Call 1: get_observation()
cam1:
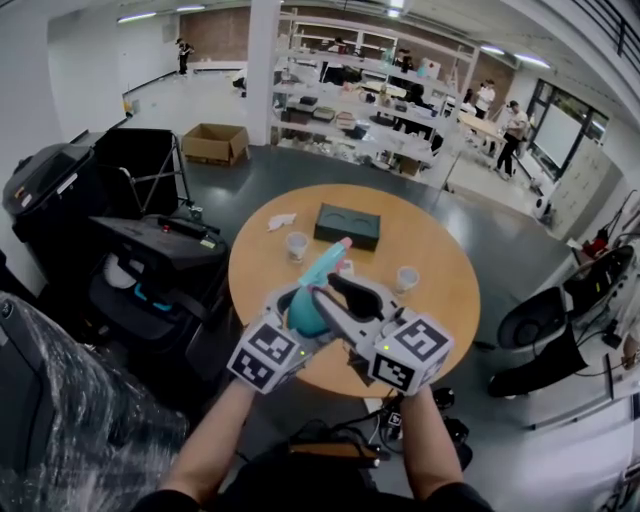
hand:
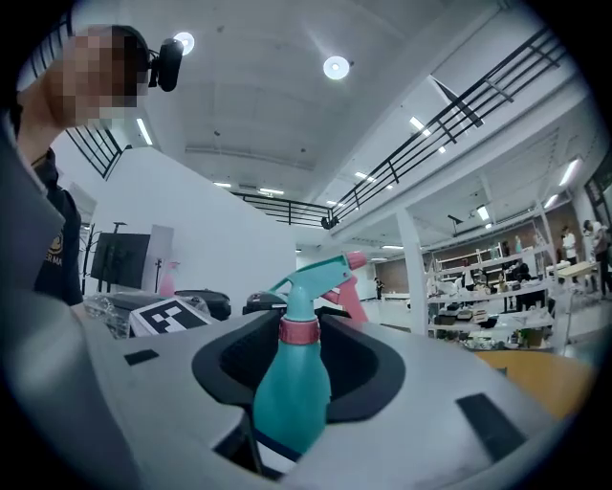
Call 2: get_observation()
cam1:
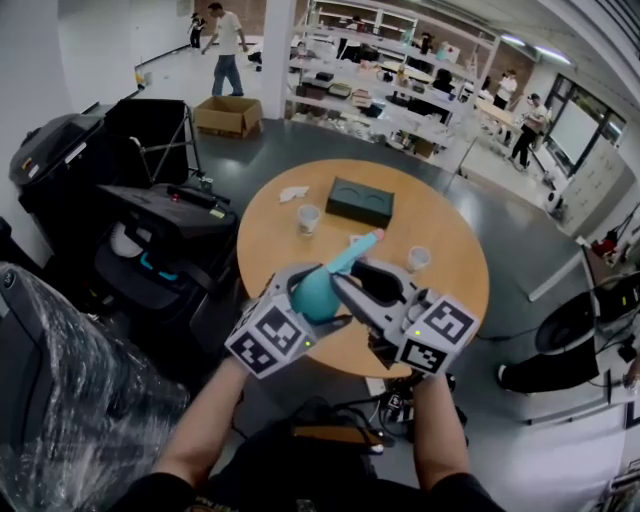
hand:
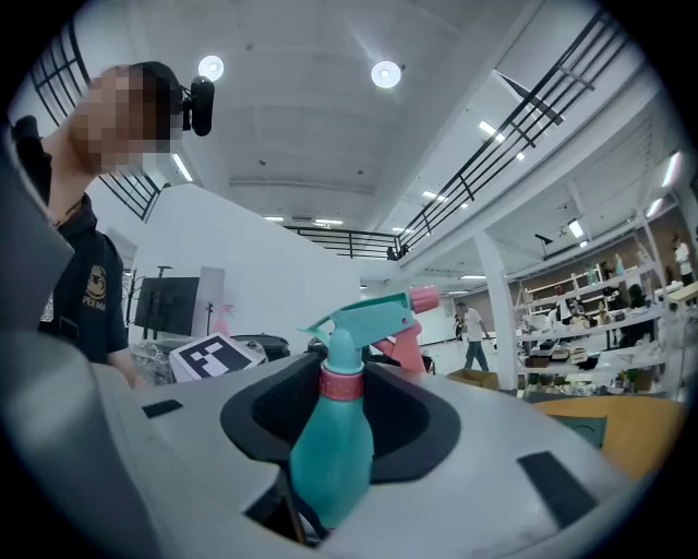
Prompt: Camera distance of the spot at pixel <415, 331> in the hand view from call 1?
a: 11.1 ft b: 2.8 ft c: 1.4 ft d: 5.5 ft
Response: d

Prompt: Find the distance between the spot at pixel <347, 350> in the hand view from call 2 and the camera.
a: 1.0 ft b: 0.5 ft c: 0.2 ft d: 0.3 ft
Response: d

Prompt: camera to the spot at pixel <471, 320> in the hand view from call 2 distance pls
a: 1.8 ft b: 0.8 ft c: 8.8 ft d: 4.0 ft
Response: c

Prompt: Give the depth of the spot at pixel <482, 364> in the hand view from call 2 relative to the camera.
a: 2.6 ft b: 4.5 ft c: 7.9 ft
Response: c

